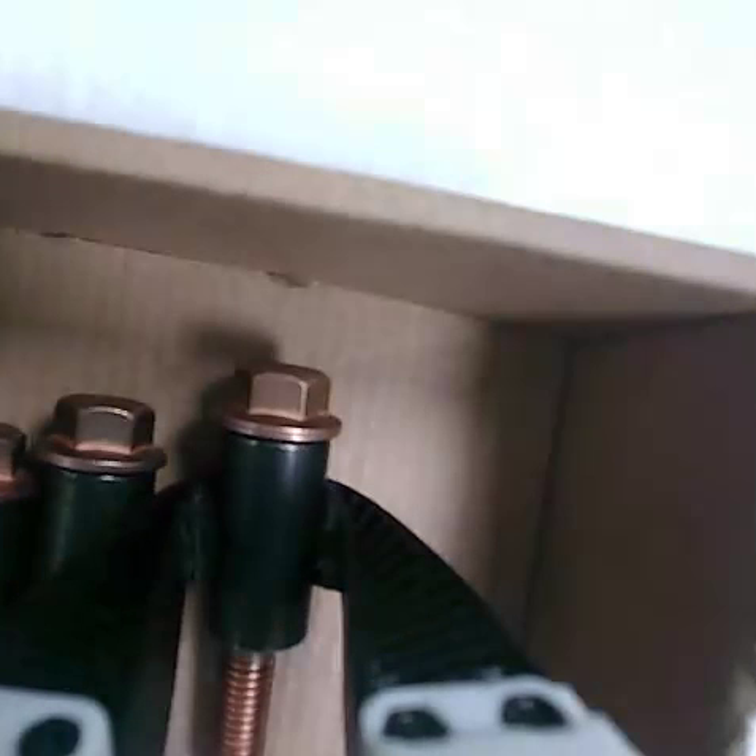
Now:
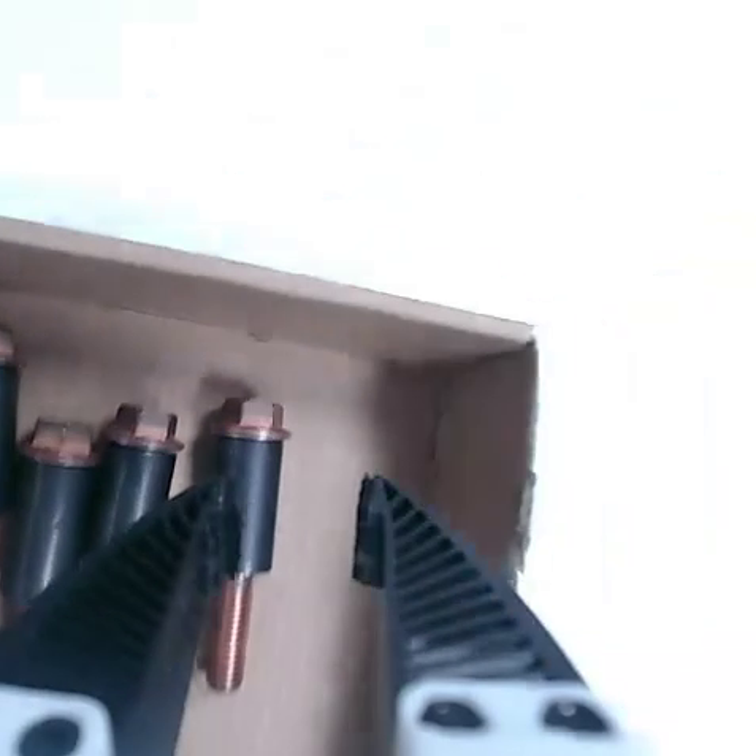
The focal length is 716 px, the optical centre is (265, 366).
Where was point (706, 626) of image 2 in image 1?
out of view
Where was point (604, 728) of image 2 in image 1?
on the gripper
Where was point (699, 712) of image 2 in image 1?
out of view
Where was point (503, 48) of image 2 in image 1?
out of view
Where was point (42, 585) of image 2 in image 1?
out of view
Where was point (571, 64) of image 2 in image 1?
out of view
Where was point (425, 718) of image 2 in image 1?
on the gripper
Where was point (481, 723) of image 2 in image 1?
on the gripper
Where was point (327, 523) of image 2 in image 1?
hidden
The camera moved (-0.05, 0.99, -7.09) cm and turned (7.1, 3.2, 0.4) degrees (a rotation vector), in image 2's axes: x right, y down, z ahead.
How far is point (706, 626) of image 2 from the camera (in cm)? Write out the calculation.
Same point in image 1: out of view, so can't triangulate
Estimated depth ≈ 20.7 cm
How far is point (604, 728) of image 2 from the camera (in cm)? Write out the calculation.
Same point in image 1: it moves with the camera, so can't triangulate
Estimated depth ≈ 7.5 cm
